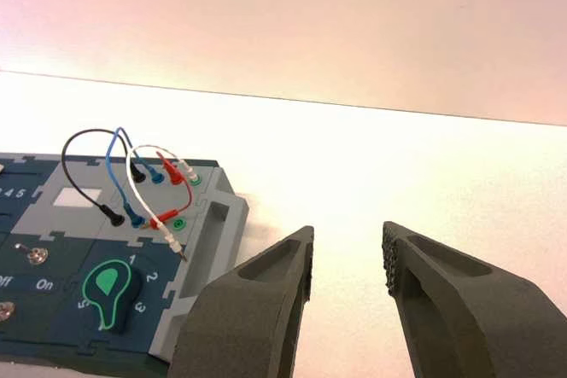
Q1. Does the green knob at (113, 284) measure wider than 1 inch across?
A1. yes

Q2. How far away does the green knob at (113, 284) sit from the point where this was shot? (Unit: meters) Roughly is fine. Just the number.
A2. 0.32

